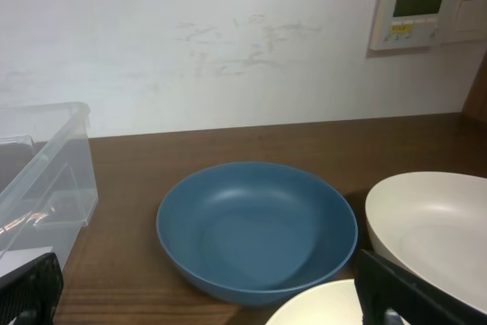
Relative to the end effector, the white bowl near (x=429, y=208) falls on the right.
The Euclidean distance from the gripper fingertips to the blue plate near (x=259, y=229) is 25.8 centimeters.
